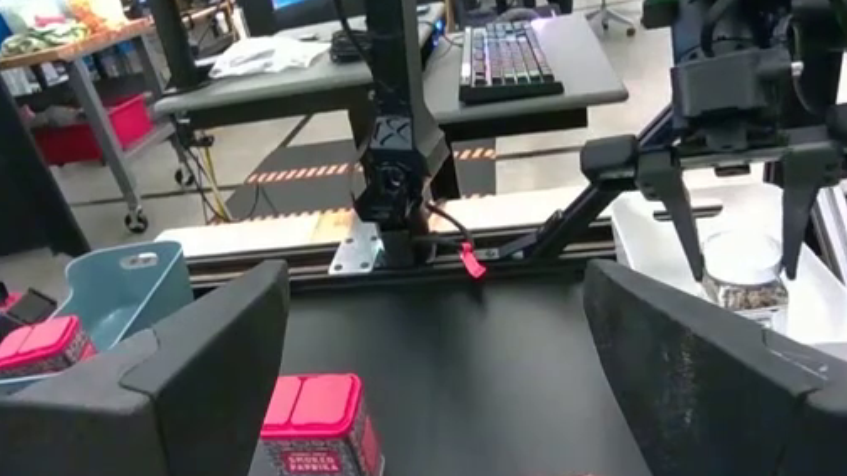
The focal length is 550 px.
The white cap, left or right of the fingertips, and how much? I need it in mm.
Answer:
right by 216
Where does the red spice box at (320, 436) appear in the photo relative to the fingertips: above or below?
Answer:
Below.
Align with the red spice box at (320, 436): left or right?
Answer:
left
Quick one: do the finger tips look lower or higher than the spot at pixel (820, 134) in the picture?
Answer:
Lower.
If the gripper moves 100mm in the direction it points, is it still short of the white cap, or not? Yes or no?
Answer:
Yes.
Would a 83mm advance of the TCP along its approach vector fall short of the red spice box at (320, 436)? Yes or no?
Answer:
Yes.
